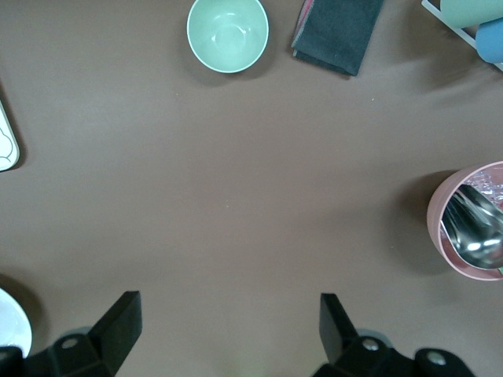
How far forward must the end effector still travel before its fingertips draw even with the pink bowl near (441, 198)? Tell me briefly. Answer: Around 32.0 cm forward.
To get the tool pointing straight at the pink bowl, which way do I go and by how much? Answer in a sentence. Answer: Slide 31.5 cm right and 0.9 cm up.
